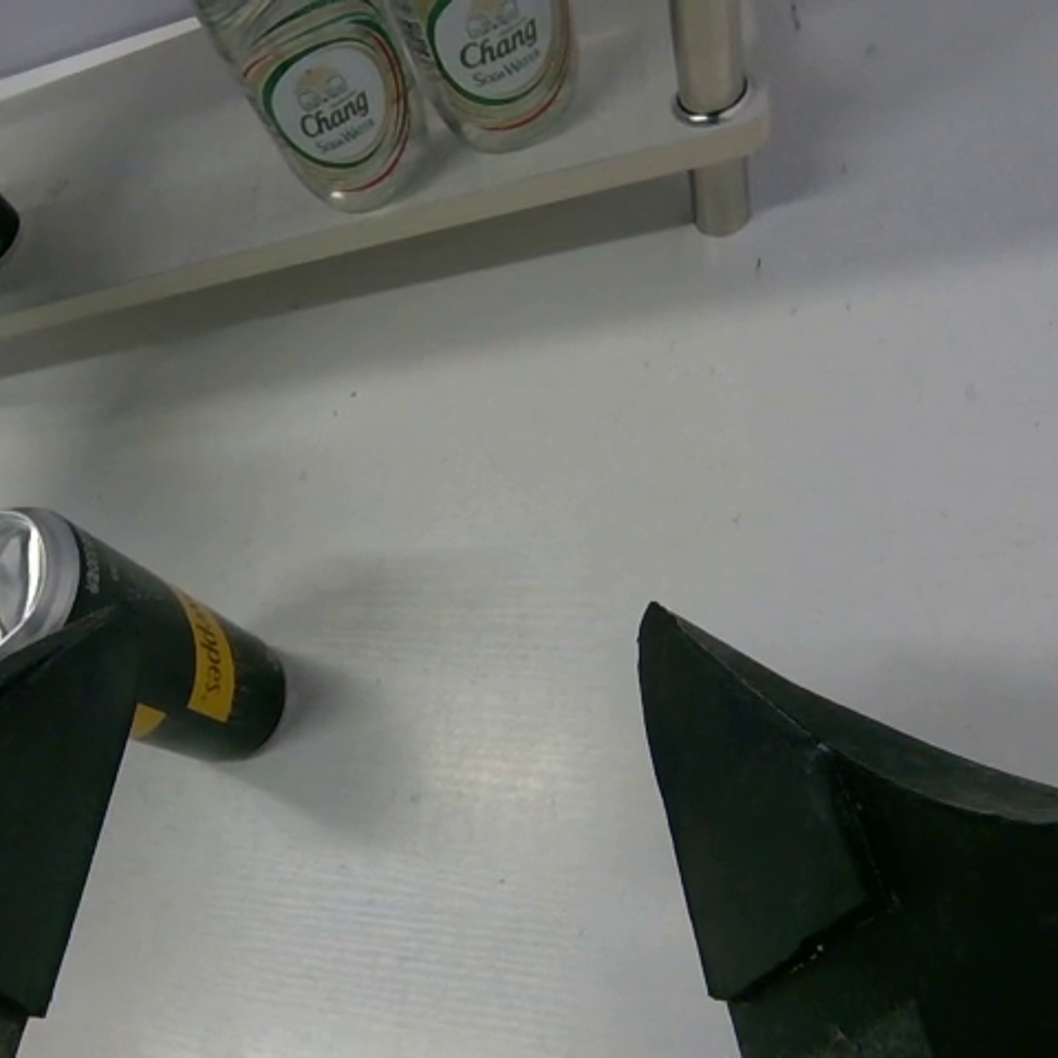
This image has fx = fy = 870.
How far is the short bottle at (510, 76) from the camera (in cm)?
35.5
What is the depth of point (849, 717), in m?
0.096
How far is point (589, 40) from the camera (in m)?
0.380
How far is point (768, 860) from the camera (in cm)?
9.2
